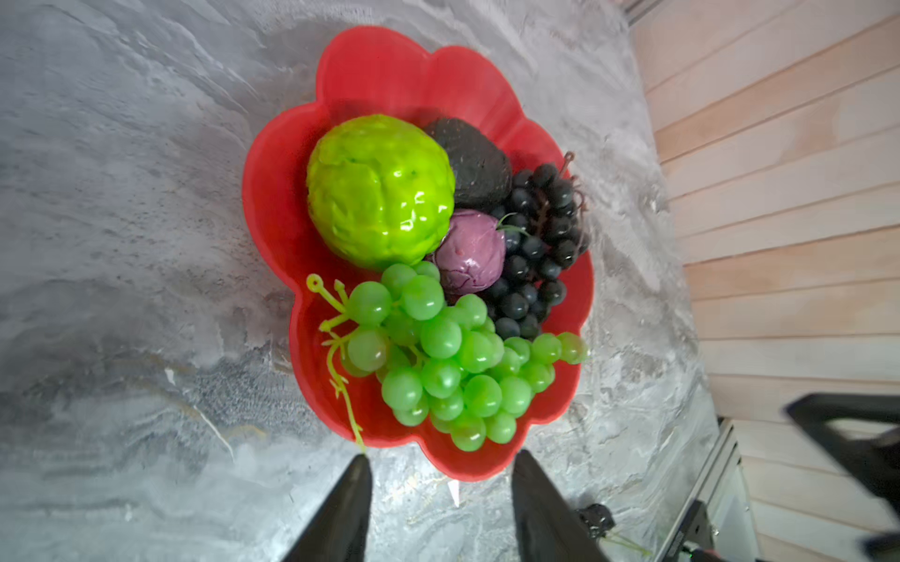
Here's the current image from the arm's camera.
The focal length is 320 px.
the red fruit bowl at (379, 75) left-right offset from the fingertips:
Left 3.2 centimeters.
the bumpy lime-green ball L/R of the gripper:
Left.
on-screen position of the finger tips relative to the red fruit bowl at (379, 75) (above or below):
Below.
